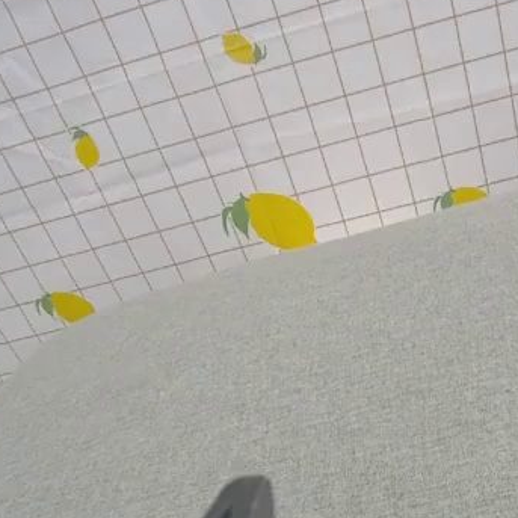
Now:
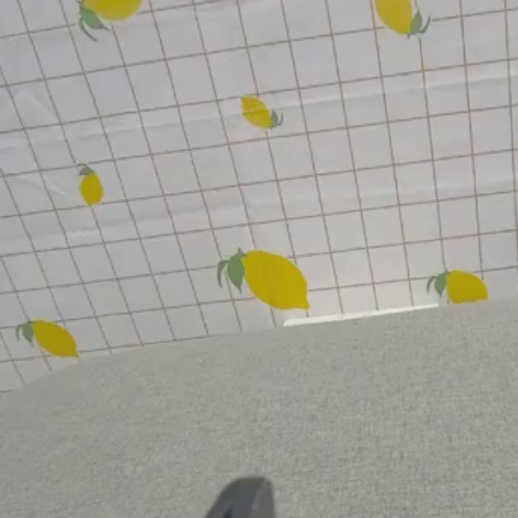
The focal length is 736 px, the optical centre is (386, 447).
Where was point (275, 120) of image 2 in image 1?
[259, 53]
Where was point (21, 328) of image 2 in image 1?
[41, 302]
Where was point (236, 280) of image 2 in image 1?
[242, 226]
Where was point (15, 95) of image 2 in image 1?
out of view
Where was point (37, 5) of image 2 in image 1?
out of view
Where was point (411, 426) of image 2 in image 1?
[421, 318]
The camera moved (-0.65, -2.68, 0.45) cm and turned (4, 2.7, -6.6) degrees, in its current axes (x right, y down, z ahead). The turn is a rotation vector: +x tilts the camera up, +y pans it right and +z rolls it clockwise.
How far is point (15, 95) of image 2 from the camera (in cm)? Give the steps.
Match in image 1: out of view, so can't triangulate
Depth by eye: about 87.9 cm
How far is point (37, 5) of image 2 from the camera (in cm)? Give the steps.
Match in image 1: out of view, so can't triangulate
Depth by eye: about 82.2 cm
